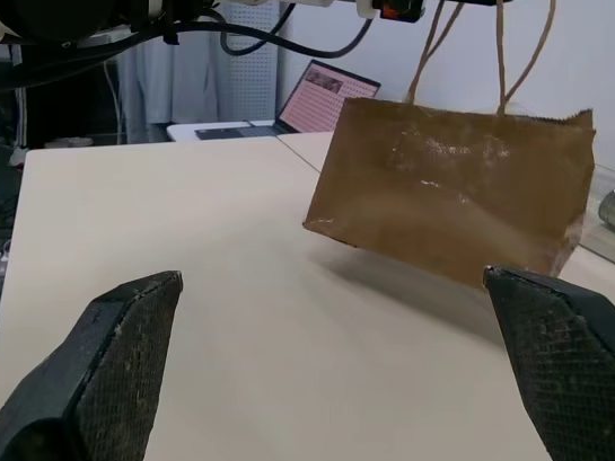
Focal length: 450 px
Can you see whether the surface at x=391, y=195 or the surface at x=555, y=284 is farther from the camera?
the surface at x=391, y=195

Let me know the depth of the surface at x=327, y=299. A rough figure will do.
approx. 38 centimetres

What's the camera depth reading for the surface at x=151, y=14? A rough figure will do.
approx. 29 centimetres

Which is the closer of the two, the surface at x=400, y=16 or the surface at x=337, y=162?
the surface at x=400, y=16

Give me the range from the camera to the surface at x=146, y=36. A rough figure will do.
approx. 30 centimetres

Tell me the distance between the surface at x=327, y=299 and the surface at x=151, y=14. A rough figure will do.
approx. 25 centimetres

For the log: distance between the surface at x=400, y=16 and the surface at x=337, y=162? A rough figure will do.
approx. 13 centimetres

